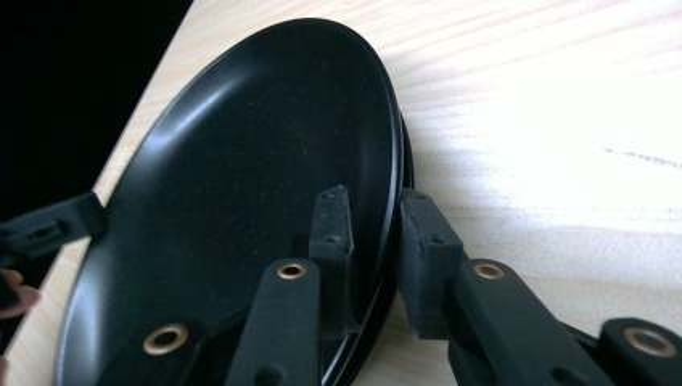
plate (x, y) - (240, 185)
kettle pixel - Not in view.
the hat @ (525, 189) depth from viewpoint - Not in view.
